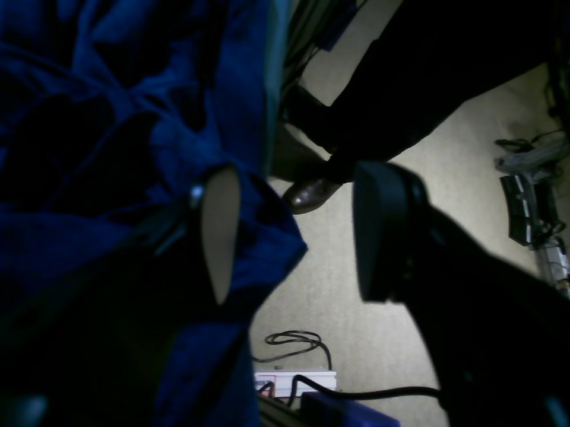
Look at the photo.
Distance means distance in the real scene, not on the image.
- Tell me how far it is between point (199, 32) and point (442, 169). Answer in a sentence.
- The real-world distance between point (199, 32) and point (442, 169) is approximately 1499 millimeters.
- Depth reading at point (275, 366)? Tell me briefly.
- The distance from the camera to point (275, 366) is 841 millimeters.
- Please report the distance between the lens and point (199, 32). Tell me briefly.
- The distance from the camera to point (199, 32) is 201 millimeters.
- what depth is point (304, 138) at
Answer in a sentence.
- From the viewpoint of this photo, point (304, 138) is 1005 millimeters away.
